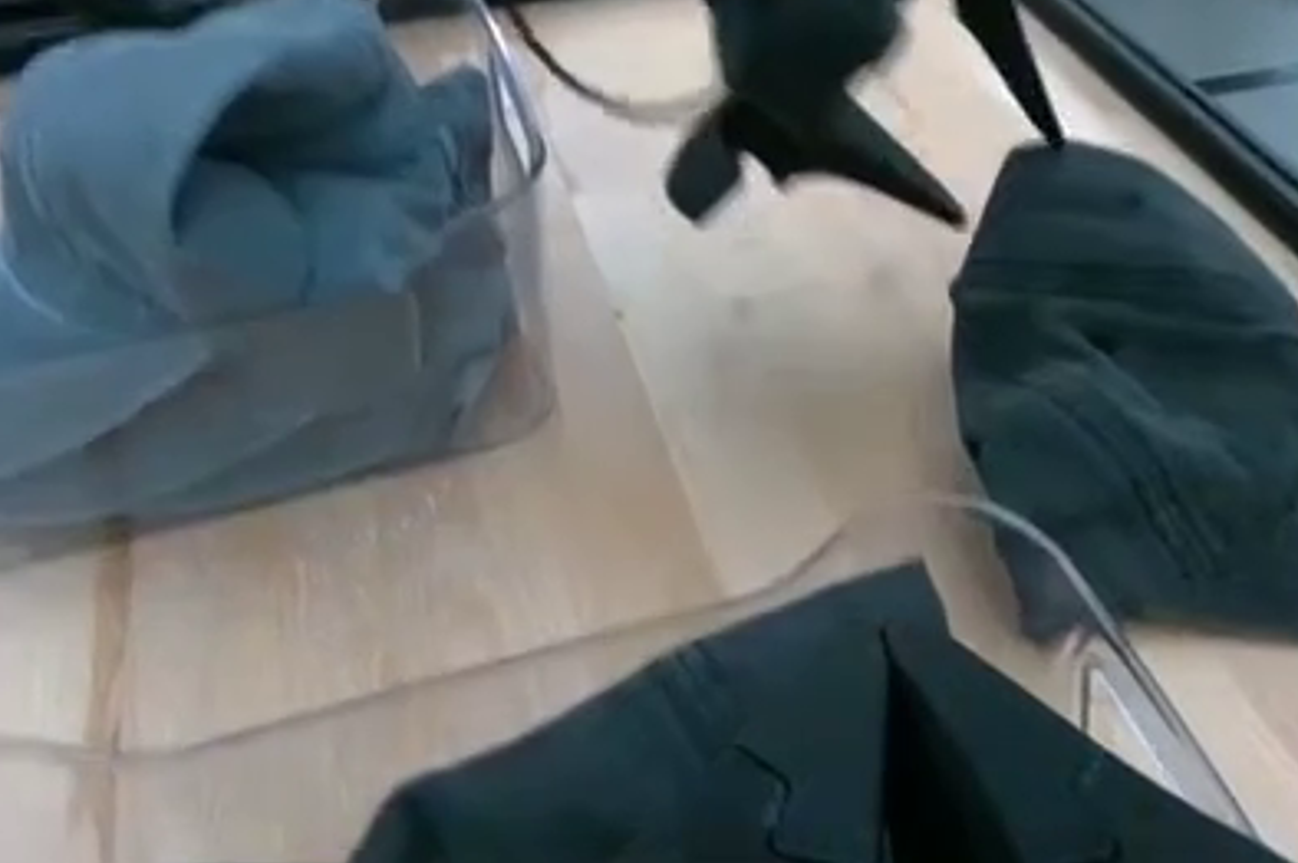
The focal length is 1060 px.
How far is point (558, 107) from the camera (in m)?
0.559
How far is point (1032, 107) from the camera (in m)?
0.386
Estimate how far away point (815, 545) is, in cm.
36.6
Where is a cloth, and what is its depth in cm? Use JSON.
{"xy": [228, 298], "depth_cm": 30.5}
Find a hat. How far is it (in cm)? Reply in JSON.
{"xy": [1283, 479], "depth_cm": 32.4}
